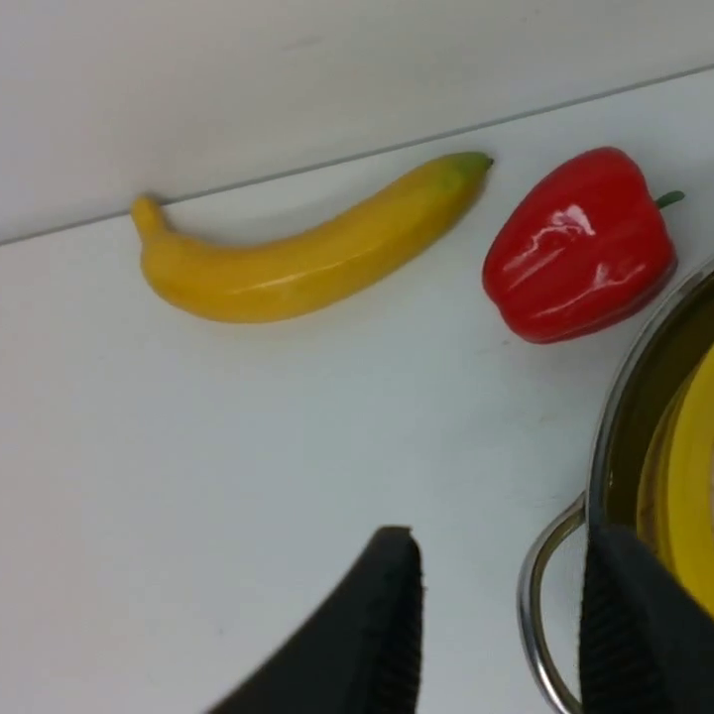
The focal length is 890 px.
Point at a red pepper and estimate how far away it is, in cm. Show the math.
Position in the image: (581, 256)
Edges: (525, 340), (641, 173)
Size in the image = sqrt((641 - 525)**2 + (340 - 173)**2) = 203 px
Physical size ~ 9.2 cm
Depth = focal length * physical size / size in the image = 890 * 9.2 / 203 = 40.3 cm
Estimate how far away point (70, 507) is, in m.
0.437
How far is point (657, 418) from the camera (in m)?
0.368
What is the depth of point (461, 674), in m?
0.403
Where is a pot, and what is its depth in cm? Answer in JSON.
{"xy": [709, 298], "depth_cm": 38.1}
